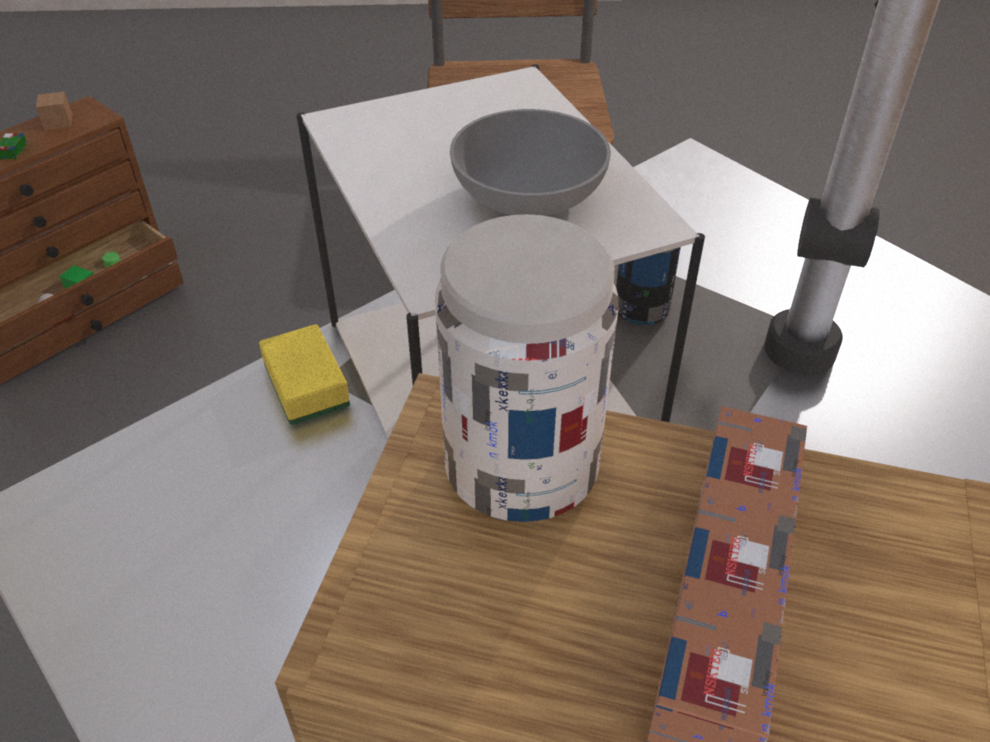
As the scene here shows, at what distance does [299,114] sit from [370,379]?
27.3cm

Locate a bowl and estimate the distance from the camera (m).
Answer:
[530, 161], 0.788 m

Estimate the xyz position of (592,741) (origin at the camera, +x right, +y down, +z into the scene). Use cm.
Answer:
(4.3, 16.4, 41.4)

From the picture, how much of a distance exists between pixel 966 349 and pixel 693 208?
0.36 metres

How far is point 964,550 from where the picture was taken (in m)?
0.48

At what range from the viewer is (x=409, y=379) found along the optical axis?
3.183 ft

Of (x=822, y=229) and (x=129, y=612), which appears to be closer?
(x=129, y=612)

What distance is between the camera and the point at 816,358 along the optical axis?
0.96 meters

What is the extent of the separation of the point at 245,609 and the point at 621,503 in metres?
0.41

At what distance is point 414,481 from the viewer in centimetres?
51.8

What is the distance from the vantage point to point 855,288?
3.548 ft

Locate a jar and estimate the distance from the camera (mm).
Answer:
[525, 363], 410 mm

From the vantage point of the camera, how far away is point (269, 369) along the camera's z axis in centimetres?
95.4

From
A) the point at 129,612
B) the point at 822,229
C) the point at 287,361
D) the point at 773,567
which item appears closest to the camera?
the point at 773,567

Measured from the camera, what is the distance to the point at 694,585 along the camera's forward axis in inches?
16.70

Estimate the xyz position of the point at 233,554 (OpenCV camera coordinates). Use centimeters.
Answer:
(-23.0, 16.1, 82.5)

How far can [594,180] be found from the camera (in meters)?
0.71

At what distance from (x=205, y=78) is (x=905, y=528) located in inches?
129.81

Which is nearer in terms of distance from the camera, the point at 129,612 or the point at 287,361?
the point at 129,612
